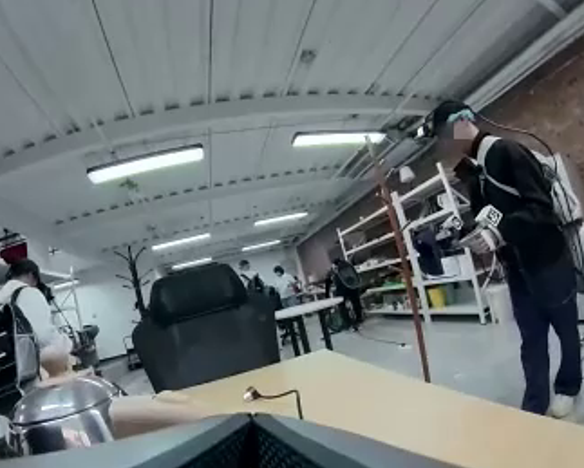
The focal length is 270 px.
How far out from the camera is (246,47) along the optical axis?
5.181ft

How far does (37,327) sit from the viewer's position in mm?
660

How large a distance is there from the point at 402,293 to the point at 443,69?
8.423ft

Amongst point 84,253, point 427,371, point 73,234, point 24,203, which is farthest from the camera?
point 84,253

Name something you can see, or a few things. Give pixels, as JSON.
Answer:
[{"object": "kettle", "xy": [55, 416]}]

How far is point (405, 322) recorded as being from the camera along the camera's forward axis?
3.144 m

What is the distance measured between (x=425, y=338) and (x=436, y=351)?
16.40 inches

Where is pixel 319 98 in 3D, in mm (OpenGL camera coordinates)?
(234, 1119, -2217)

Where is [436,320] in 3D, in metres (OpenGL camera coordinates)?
(1.686, -0.934, -2.873)

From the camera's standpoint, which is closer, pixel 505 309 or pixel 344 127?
pixel 505 309

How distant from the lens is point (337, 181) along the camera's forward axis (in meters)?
3.827

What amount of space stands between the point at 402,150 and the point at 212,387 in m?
3.380

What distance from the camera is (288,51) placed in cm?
170.7

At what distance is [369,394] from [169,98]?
6.780ft

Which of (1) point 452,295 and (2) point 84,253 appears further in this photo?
(2) point 84,253

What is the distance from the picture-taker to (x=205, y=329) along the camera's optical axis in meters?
0.654

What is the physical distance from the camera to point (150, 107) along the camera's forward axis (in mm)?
1752

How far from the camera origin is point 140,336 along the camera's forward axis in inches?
23.63
